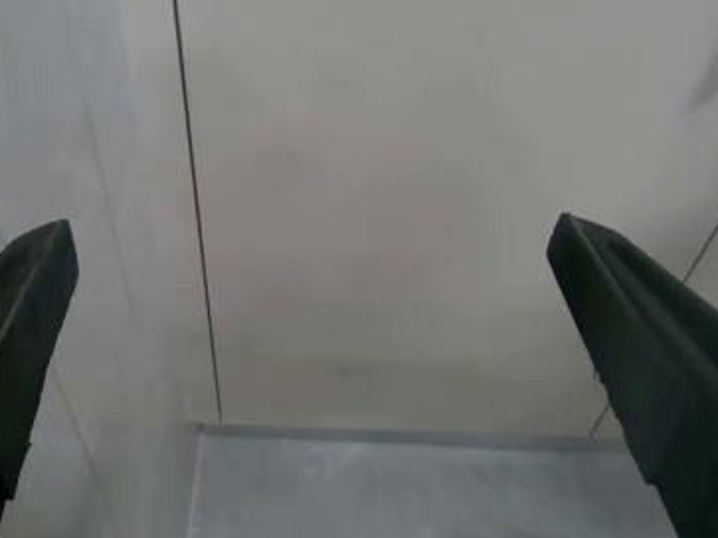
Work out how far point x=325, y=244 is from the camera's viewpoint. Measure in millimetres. 527 mm.
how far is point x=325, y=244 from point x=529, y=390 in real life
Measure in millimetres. 300 mm.
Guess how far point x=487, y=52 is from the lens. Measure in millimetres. 425 mm.
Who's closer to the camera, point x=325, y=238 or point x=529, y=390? Point x=325, y=238.
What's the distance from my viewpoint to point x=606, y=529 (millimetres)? 723 mm.
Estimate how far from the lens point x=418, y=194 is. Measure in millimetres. 503 mm.
